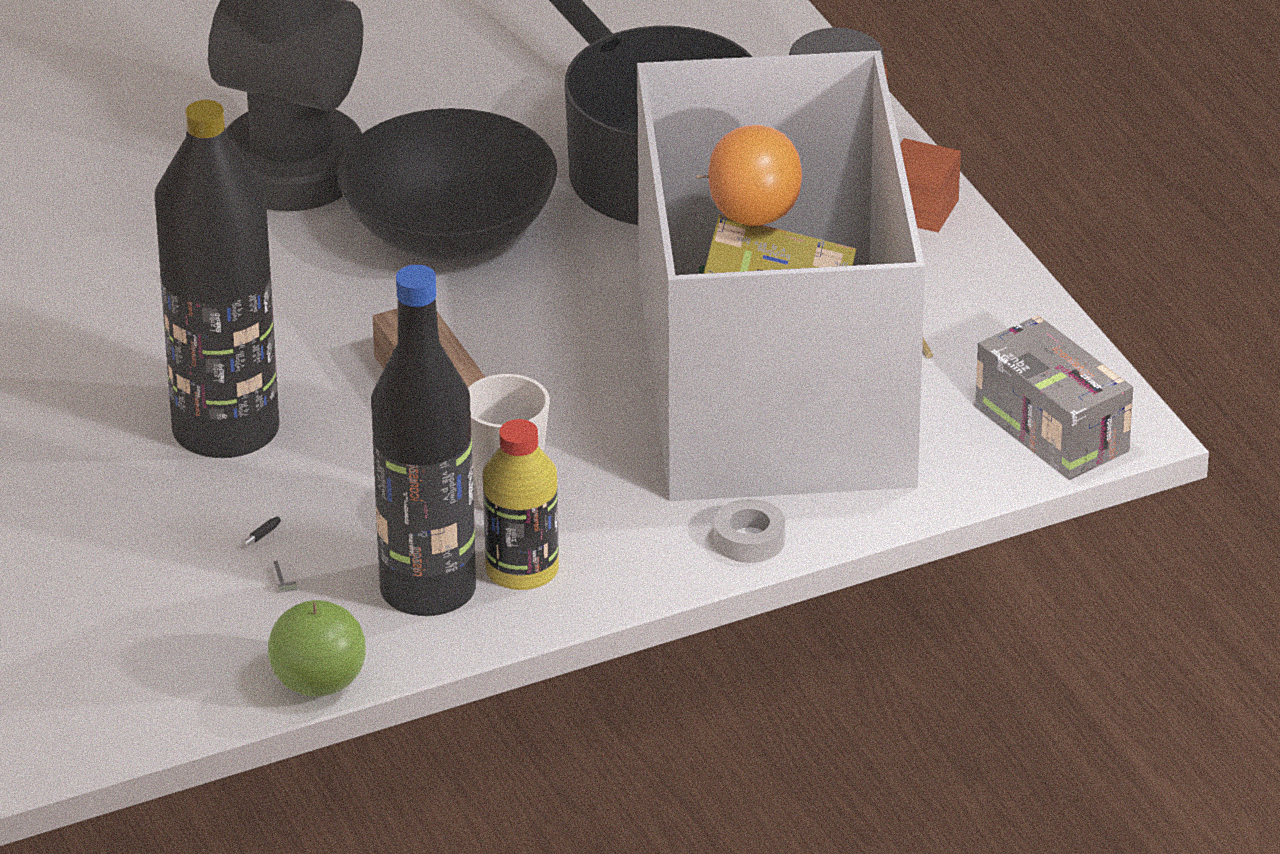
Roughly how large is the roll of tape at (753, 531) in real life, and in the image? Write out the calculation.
Real size ≈ 5.6 cm
Edge pixels: (714, 531), (785, 531)
Size in pixels = 785 − 714 = 71 px
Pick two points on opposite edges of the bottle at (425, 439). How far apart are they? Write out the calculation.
Real size ≈ 7.5 cm
Edge pixels: (373, 442), (471, 438)
Size in pixels = √((471 − 373)² + (442 − 438)²) = 98 px
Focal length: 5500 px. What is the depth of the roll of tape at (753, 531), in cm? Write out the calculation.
Depth = focal length × real size ÷ size in pixels = 5500 × 5.6 ÷ 71 = 433.8 cm
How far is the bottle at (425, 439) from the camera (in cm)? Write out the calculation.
Depth = focal length × real size ÷ size in pixels = 5500 × 7.5 ÷ 98 = 420.9 cm
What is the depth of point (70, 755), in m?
4.162
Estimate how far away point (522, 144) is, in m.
4.708
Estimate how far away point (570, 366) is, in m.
4.540
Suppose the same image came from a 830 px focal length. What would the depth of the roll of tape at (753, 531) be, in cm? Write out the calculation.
Depth = focal length × real size ÷ size in pixels = 830 × 5.6 ÷ 71 = 65.5 cm
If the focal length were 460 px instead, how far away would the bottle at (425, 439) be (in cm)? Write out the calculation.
Depth = focal length × real size ÷ size in pixels = 460 × 7.5 ÷ 98 = 35.2 cm
